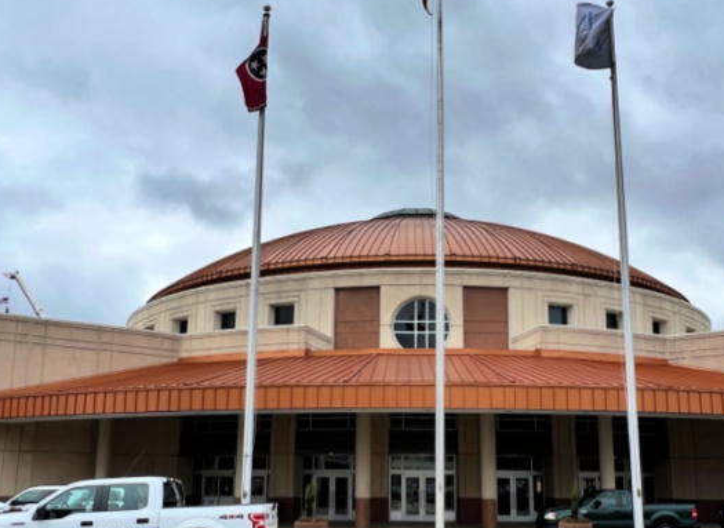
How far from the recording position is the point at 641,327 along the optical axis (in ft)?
131

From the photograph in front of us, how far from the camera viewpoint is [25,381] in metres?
35.9

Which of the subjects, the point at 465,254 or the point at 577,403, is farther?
the point at 465,254

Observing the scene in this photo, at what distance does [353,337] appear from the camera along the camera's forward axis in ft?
124

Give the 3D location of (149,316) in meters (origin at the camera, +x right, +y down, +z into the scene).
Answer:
(-10.71, 2.66, 45.76)

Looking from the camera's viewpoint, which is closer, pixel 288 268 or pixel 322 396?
pixel 322 396

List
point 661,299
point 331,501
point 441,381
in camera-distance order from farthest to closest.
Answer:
point 661,299 → point 331,501 → point 441,381

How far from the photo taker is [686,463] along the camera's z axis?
3558 cm

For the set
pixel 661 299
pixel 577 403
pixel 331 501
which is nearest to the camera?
pixel 577 403

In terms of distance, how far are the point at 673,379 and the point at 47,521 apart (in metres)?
22.5

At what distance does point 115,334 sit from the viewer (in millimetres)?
38469

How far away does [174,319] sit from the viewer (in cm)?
4332

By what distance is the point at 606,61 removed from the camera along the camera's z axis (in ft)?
74.2

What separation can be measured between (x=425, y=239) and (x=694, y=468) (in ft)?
50.2

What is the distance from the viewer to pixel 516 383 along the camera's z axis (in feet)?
90.7

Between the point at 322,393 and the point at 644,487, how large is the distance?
55.1 feet

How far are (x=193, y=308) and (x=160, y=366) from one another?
4.03m

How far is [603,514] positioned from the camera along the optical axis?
25.1 meters

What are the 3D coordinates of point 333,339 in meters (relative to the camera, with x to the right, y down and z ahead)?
(-1.22, 3.22, 37.78)

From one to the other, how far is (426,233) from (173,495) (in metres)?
26.8

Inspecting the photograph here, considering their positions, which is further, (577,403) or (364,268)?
(364,268)

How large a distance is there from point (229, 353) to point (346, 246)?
7.48 m

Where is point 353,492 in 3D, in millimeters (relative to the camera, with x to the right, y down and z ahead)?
(-315, 8939, 34715)
